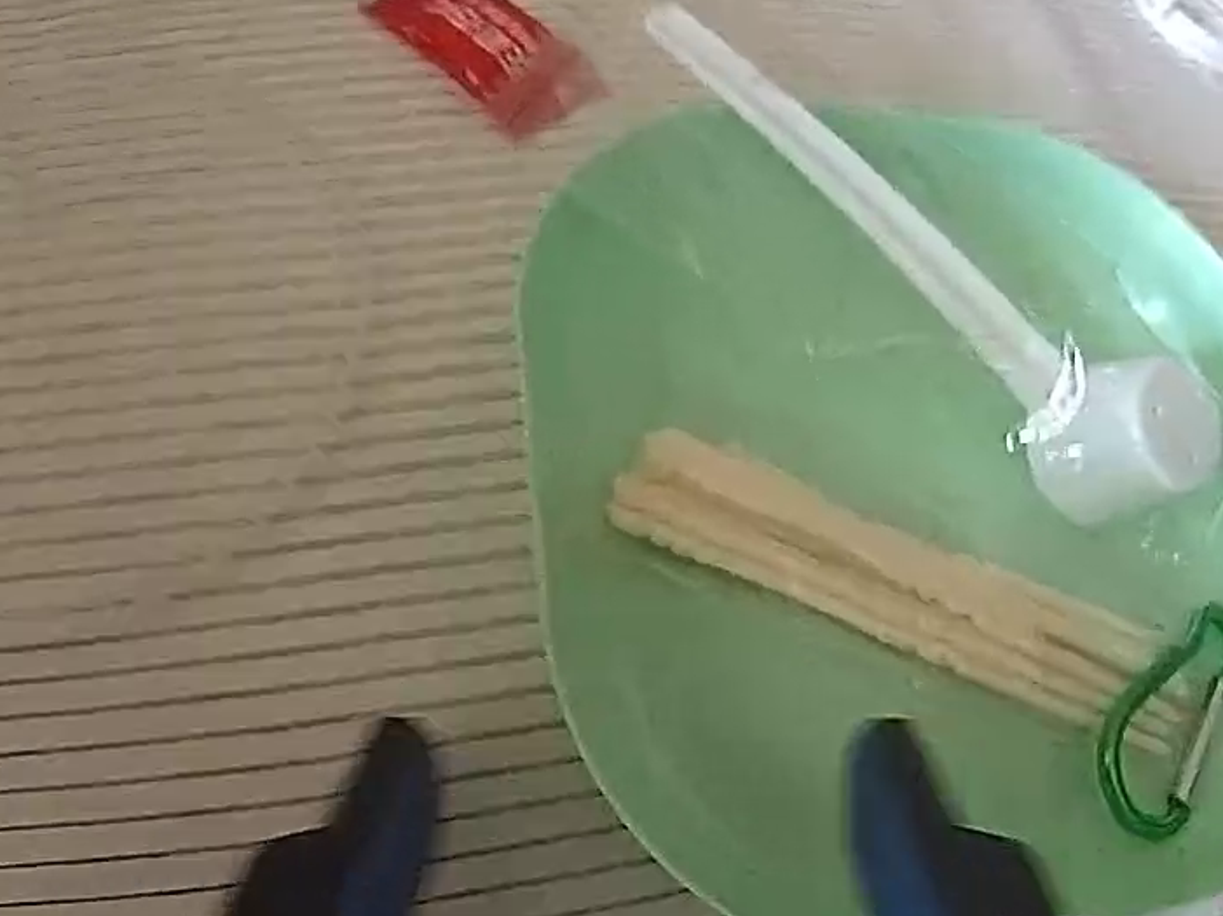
With the white plastic scoop at <1106, 445> as the goal, is the required motion of the wooden sticks at <880, 576> to the left or to the right in the image?
Right
Is the green carabiner at <1176, 724> found to the left or right of the wooden sticks at <880, 576> in this wrist-cam image?
Right
With the gripper fingers opening to 40 mm, is the wooden sticks at <880, 576> narrow enough to fit between them?
Yes
